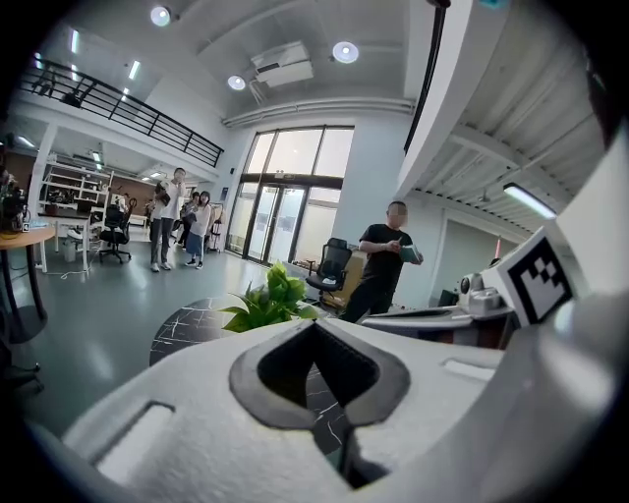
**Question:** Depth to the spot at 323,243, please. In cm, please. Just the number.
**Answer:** 375.9

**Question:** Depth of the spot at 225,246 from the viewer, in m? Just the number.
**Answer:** 4.816

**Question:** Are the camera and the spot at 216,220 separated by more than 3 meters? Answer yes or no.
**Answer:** Yes

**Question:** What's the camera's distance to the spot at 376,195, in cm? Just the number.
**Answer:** 305.0

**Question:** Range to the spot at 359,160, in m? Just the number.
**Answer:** 3.172

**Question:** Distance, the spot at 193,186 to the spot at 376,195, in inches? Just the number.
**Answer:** 269.4

